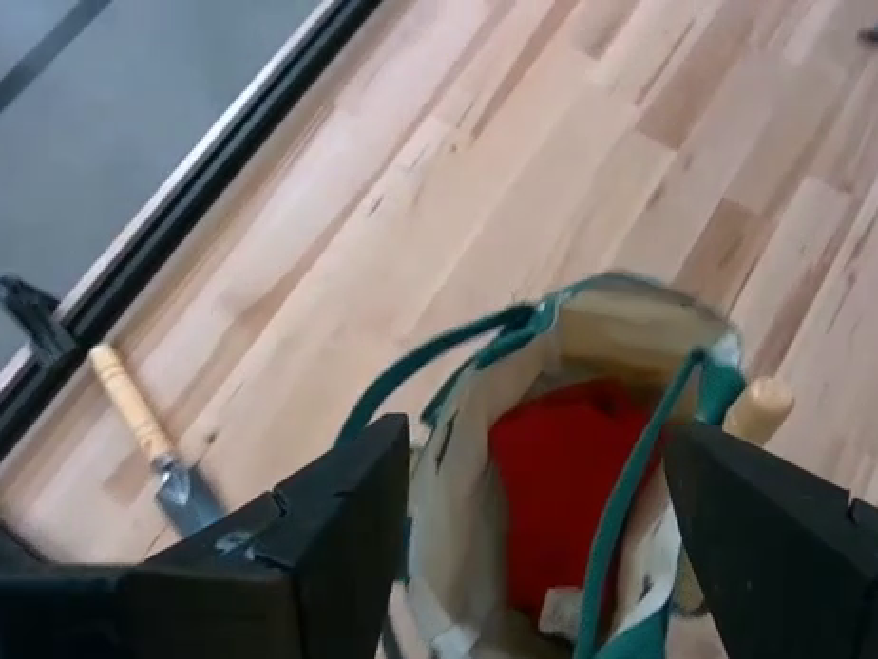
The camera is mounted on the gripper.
How far apart are the fingertips and the wooden-handled trowel seen at (156, 445) (millimeters)? Answer in JSON. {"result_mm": 362}
